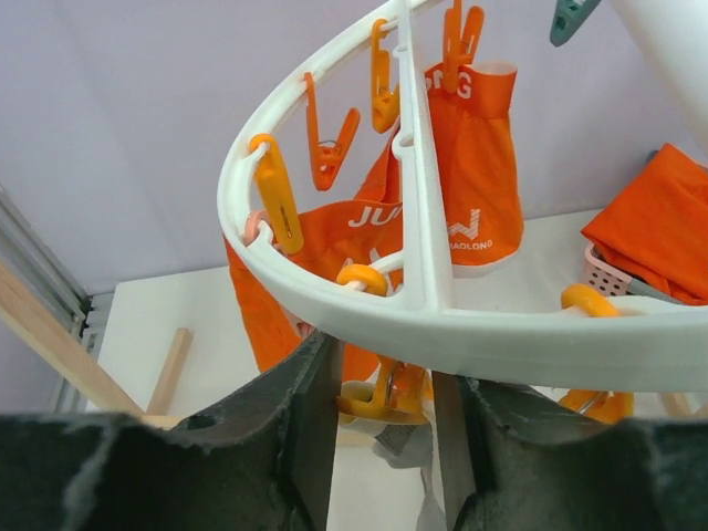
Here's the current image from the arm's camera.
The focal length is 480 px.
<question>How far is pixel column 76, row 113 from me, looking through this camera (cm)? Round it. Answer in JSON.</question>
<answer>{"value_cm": 53}</answer>
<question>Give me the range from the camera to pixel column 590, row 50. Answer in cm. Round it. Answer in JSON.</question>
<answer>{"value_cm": 55}</answer>
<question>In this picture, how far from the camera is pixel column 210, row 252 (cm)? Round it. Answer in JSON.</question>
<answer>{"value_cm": 70}</answer>
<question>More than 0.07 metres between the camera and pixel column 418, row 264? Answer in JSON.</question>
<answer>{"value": true}</answer>
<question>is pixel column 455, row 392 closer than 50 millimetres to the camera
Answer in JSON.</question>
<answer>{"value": false}</answer>
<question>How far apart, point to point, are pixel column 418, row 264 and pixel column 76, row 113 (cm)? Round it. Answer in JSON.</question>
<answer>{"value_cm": 54}</answer>
